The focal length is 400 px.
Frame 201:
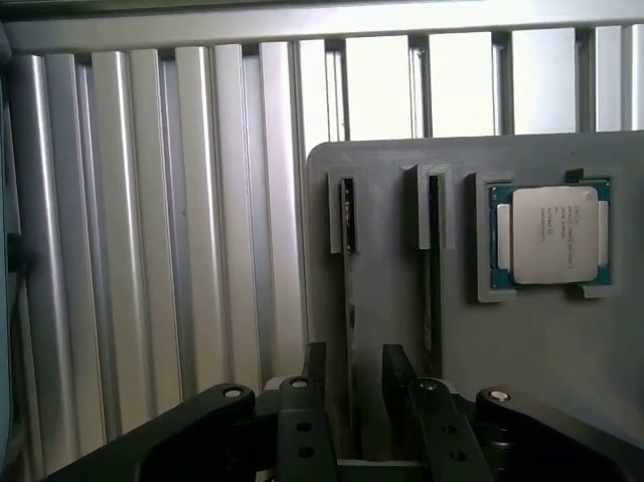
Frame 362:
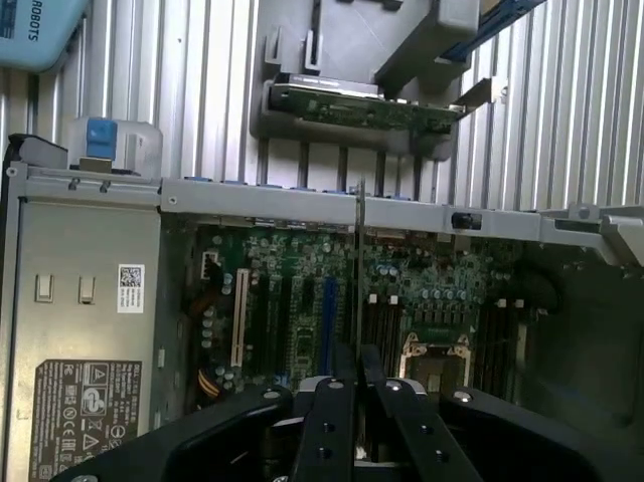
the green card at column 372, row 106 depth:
32.3 cm
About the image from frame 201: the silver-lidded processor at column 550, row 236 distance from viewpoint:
17.1 cm
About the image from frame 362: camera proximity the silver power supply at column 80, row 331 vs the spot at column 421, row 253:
The silver power supply at column 80, row 331
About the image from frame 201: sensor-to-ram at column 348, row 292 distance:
17.1 cm
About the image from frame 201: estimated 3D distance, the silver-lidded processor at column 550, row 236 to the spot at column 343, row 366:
11.0 cm
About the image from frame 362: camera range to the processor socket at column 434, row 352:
40.1 cm
